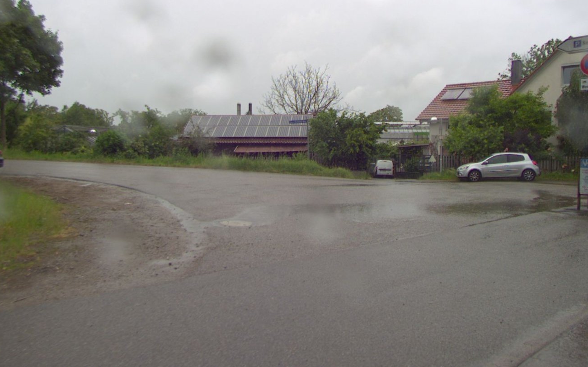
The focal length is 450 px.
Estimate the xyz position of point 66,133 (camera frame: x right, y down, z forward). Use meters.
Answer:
(-19.41, -4.10, 36.92)

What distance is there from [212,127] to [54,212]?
76.1 ft

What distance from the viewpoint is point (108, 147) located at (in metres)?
24.7

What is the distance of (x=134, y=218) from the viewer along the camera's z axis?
8.47 metres

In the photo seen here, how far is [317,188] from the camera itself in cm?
1452

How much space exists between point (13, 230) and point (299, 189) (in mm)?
8529

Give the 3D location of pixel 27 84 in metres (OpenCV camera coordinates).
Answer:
(-16.58, -5.91, 26.49)

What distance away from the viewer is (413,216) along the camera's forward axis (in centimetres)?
955

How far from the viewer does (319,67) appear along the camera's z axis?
38876 mm

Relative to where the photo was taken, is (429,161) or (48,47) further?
(429,161)

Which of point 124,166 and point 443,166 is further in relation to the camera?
point 443,166

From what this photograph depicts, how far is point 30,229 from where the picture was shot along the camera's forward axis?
667 centimetres

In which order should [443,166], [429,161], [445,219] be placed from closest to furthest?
[445,219]
[443,166]
[429,161]

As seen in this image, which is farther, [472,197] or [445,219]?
[472,197]

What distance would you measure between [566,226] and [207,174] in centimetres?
1294

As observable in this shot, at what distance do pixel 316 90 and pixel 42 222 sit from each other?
1310 inches

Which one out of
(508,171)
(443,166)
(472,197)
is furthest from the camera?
(443,166)

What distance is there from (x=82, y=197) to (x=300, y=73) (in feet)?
88.6

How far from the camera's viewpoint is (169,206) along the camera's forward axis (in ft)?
33.6

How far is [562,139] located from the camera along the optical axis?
30.4m

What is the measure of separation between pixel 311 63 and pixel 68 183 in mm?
27094

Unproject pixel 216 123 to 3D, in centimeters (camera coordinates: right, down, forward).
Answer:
(-609, -447, 3454)

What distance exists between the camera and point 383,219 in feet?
29.3
